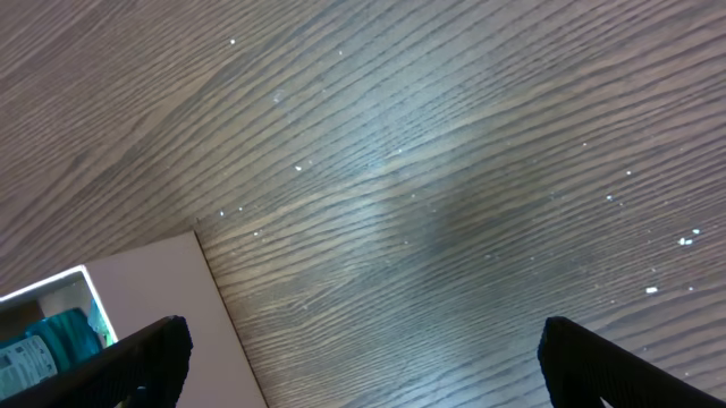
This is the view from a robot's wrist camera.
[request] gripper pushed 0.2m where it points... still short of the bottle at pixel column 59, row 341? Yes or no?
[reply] No.
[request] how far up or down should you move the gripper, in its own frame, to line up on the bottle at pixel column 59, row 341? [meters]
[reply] Down by 0.163m.
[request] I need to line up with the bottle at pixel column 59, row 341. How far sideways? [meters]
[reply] Left by 0.254m.
